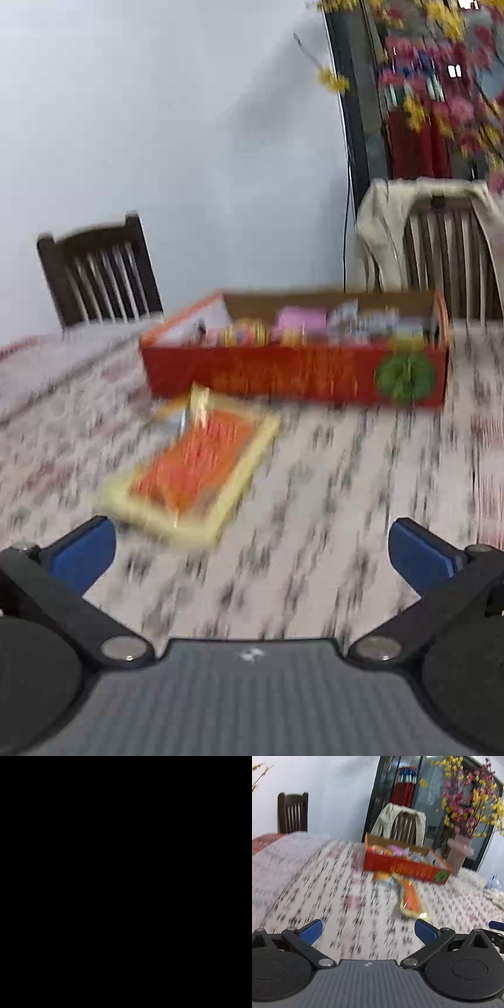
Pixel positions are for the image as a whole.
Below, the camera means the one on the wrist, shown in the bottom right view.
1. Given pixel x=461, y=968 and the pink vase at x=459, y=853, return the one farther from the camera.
the pink vase at x=459, y=853
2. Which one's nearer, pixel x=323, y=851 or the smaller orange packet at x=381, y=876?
the smaller orange packet at x=381, y=876
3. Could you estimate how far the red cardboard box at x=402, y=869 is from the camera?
473 mm
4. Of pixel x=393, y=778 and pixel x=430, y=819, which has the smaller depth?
pixel x=393, y=778
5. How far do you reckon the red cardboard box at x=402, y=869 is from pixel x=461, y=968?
435 mm
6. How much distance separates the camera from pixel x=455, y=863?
639 mm
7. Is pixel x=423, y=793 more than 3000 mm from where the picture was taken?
no
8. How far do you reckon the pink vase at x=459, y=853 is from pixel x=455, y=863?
56 mm
